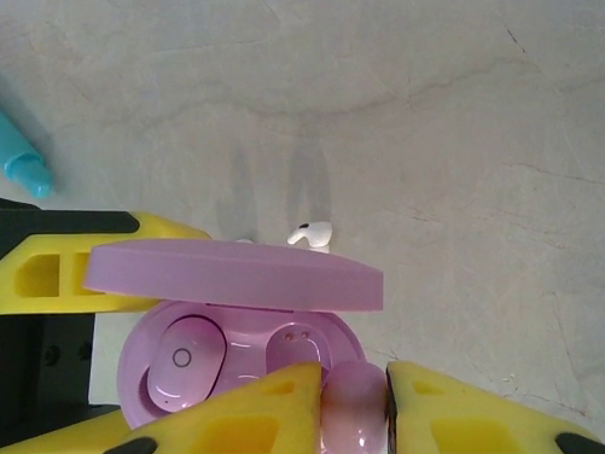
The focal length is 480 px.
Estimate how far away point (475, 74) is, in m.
0.273
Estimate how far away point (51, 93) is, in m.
0.433
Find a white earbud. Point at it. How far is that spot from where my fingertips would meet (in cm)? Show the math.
Where the fingertips would meet: at (354, 387), depth ~ 9.3 cm
White earbud: at (309, 237), depth ~ 28.7 cm
Forward = object depth - fingertip depth = 28.7 - 9.3 = 19.4 cm
Right of the fingertips ~ -2.4 cm
Down from the fingertips ~ -1.8 cm
Total distance = sqrt(forward**2 + right**2 + down**2) = sqrt(19.4**2 + (-2.4)**2 + (-1.8)**2) = 19.6 cm
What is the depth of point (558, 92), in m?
0.253
